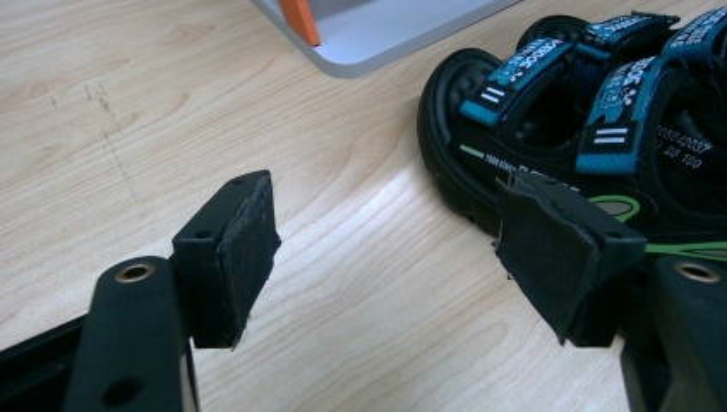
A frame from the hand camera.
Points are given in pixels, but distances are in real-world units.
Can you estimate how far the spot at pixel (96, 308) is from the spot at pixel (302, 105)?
Approximately 20.1 cm

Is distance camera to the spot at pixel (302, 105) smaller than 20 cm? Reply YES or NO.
NO

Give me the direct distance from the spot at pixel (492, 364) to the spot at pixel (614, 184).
Approximately 9.1 cm

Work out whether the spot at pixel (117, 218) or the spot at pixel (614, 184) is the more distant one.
The spot at pixel (117, 218)

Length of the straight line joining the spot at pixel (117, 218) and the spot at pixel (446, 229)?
Approximately 17.5 cm

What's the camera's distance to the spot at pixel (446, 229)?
Approximately 19.9 cm

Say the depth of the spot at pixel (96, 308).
Approximately 6.1 cm

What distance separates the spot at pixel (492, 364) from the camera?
Approximately 16.4 cm

